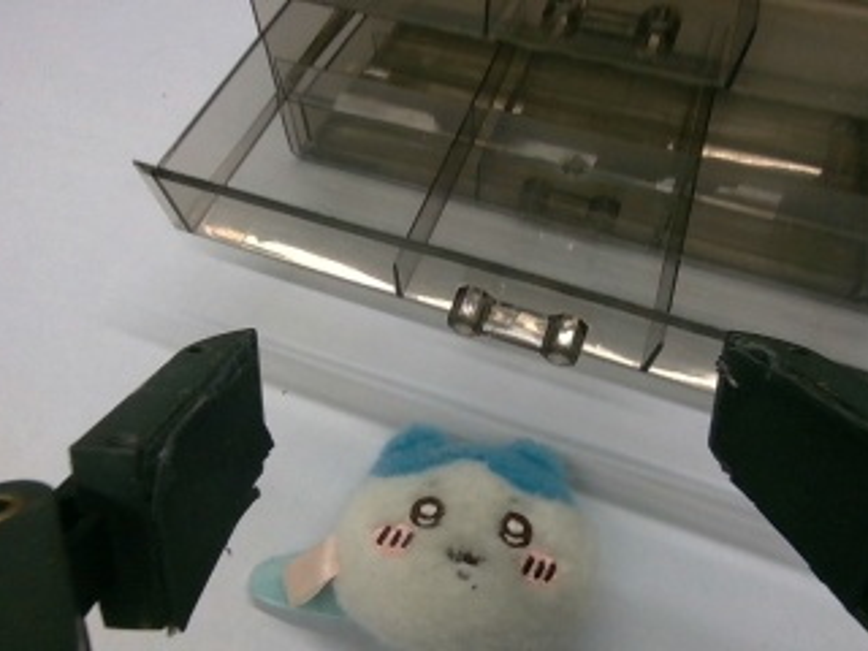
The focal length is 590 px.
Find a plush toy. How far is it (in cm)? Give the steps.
Location: (465, 535)
Edge pixels: (336, 526), (596, 567)
Size in pixels = sqrt((596 - 336)^2 + (567 - 526)^2) = 263 px
True size: about 6.3 cm
Depth = focal length * true size / size in pixels = 590 * 6.3 / 263 = 14.1 cm
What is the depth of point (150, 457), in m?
0.06
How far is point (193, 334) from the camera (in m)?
0.20
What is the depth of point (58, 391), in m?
0.19
